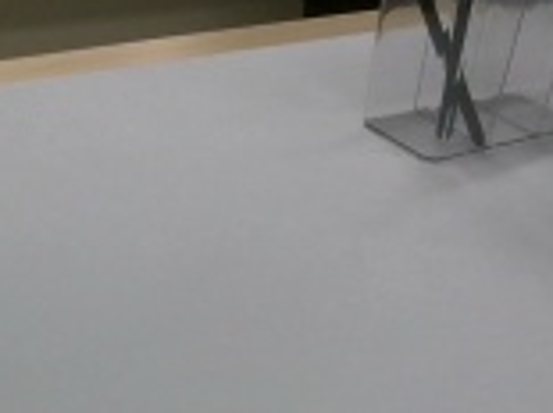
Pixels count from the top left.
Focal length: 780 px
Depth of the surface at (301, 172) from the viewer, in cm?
38.4

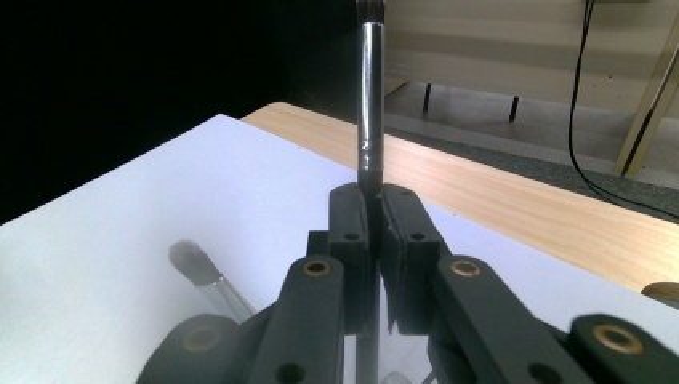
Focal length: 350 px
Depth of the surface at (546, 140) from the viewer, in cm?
147.3

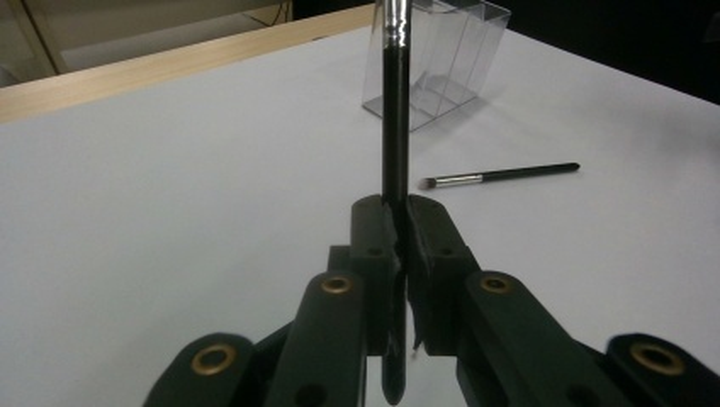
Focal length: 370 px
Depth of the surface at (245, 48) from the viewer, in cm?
44.4

